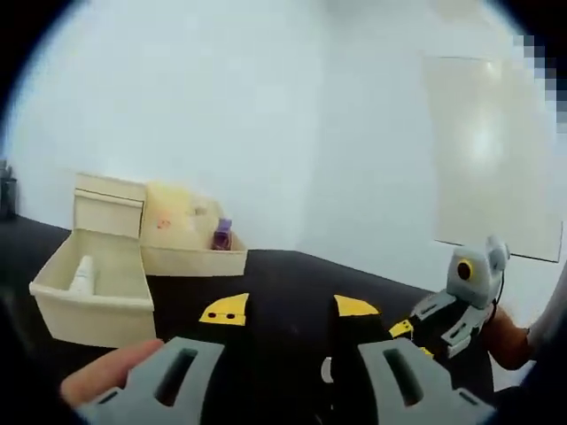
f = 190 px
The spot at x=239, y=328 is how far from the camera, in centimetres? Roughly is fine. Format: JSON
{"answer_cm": 7}
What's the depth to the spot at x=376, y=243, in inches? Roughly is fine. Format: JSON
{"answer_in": 22}
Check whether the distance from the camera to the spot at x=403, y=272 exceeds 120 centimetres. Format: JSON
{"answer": false}
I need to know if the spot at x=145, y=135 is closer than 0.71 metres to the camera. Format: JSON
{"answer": true}
